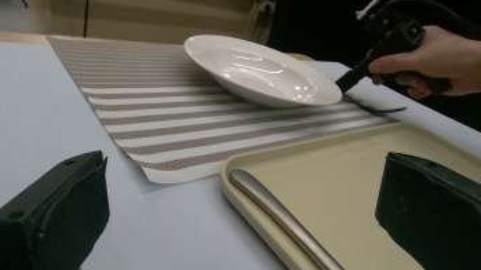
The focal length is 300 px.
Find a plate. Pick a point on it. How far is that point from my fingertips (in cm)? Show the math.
Where the fingertips would meet: pixel (237, 165), depth: about 11.2 cm
Plate: pixel (261, 73), depth: about 45.2 cm
Ahead = object depth - fingertip depth = 45.2 - 11.2 = 34.0 cm
Right of the fingertips: about 6.6 cm
Down from the fingertips: about -13.2 cm
Total distance = sqrt(ahead^2 + right^2 + down^2) = sqrt(34.0^2 + 6.6^2 + (-13.2)^2) = 37.1 cm
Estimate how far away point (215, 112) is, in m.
0.324
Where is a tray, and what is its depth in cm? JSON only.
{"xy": [321, 172], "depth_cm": 27.5}
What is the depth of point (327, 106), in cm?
43.8
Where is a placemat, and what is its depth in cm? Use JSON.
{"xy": [175, 121], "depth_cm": 28.5}
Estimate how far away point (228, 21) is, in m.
1.824
